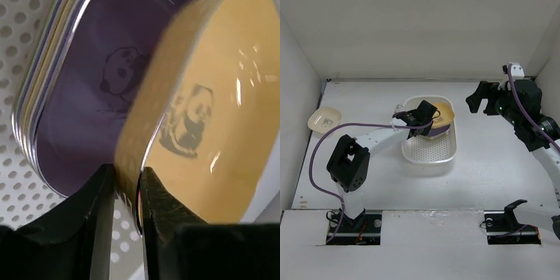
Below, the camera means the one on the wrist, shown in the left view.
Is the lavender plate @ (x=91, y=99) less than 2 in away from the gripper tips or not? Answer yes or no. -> no
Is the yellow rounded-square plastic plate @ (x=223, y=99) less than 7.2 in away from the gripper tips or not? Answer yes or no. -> yes
